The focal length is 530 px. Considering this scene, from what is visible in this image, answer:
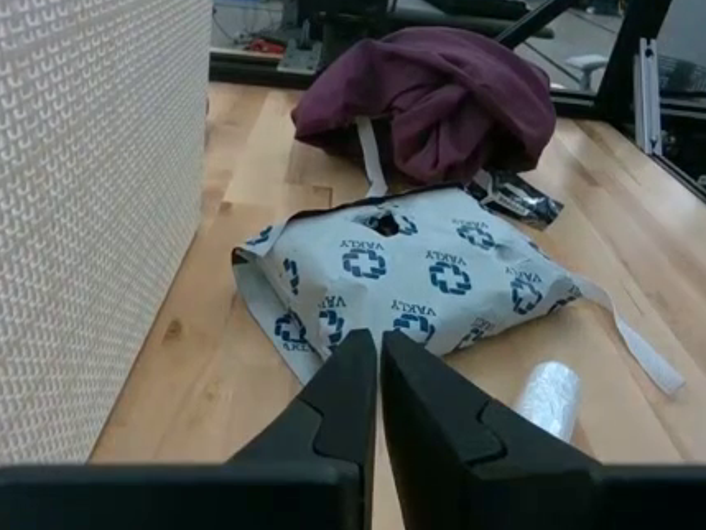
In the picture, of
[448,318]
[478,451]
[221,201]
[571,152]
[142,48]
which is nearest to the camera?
[478,451]

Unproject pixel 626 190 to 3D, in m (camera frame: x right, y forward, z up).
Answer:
(0.307, 0.609, 0.084)

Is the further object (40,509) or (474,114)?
(474,114)

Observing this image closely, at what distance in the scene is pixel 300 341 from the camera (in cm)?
31.7

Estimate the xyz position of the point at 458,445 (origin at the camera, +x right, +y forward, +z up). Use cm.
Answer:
(1.2, 6.2, -2.1)

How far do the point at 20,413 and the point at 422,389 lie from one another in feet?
0.491

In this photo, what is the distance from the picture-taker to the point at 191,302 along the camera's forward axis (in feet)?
1.134

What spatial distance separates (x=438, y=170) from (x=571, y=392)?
254 mm

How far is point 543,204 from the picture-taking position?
1.704 feet

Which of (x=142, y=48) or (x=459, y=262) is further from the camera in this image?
(x=459, y=262)

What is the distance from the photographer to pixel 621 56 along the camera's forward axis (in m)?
0.822

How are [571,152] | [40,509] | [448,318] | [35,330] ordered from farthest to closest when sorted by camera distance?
[571,152] → [448,318] → [35,330] → [40,509]

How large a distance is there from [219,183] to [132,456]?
12.00 inches

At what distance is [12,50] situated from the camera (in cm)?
12.9

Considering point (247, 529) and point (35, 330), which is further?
point (35, 330)

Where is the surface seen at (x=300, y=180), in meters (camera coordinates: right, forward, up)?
(-0.053, 0.525, 0.084)

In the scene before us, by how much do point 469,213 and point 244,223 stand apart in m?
0.186

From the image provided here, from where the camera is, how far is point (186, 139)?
13.13 inches

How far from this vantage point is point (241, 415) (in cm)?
27.3

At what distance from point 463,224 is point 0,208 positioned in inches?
10.85

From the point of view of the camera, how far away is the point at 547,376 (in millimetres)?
283

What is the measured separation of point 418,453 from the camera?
0.076 metres

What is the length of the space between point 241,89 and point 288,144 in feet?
0.678
